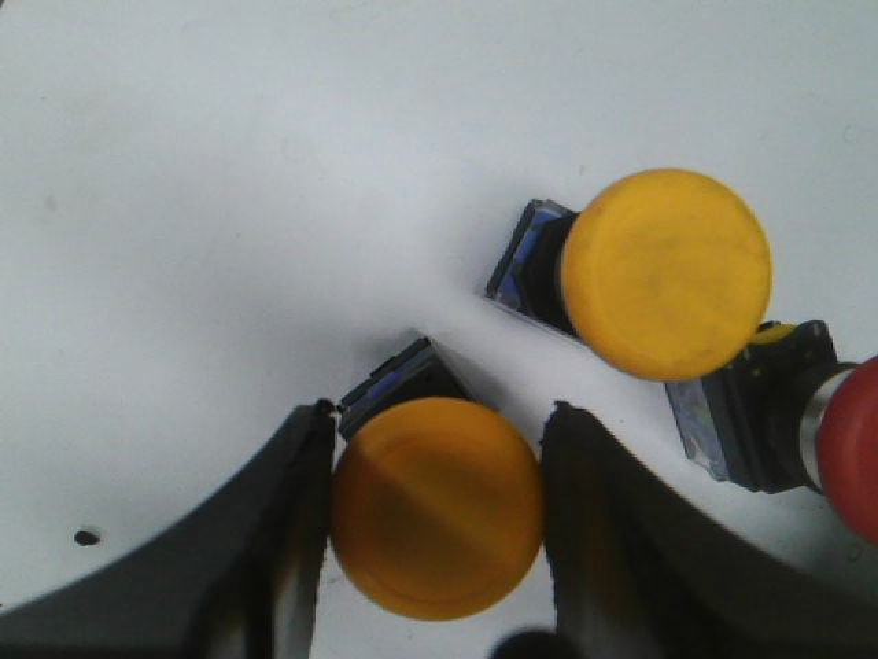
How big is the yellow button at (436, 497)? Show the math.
True span: about 3.8 cm
Edge pixels: (436, 397), (436, 619)
Span in pixels = 619 - 397 = 222 px
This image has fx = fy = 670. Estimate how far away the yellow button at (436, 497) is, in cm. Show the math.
Depth = focal length * true span / span in pixels = 670 * 3.8 / 222 = 11.5 cm
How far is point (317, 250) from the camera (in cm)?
18.9
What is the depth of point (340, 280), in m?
0.190
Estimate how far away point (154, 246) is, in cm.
18.5
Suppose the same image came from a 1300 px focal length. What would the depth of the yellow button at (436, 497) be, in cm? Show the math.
Depth = focal length * true span / span in pixels = 1300 * 3.8 / 222 = 22.3 cm
